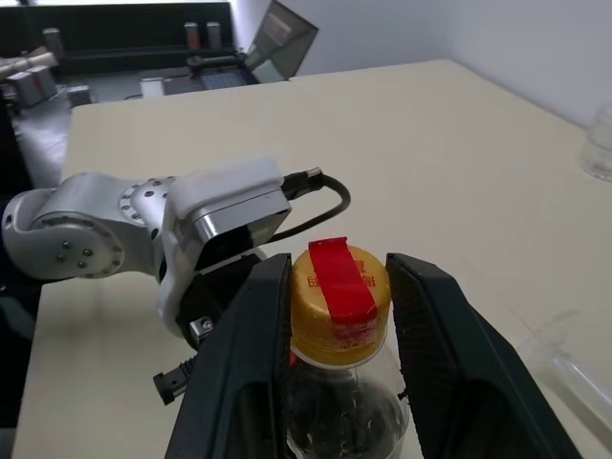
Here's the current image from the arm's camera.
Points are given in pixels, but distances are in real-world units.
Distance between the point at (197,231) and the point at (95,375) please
Close to 0.227m.
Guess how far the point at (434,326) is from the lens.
Around 0.069m.
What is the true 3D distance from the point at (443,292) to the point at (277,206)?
I get 0.079m.
